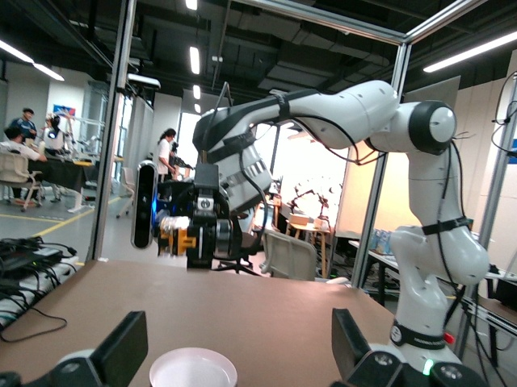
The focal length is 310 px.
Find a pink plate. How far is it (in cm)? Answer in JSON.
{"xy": [194, 369], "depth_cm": 72.1}
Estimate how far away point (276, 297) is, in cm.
126.0
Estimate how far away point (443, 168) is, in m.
0.664
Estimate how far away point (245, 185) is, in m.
0.520
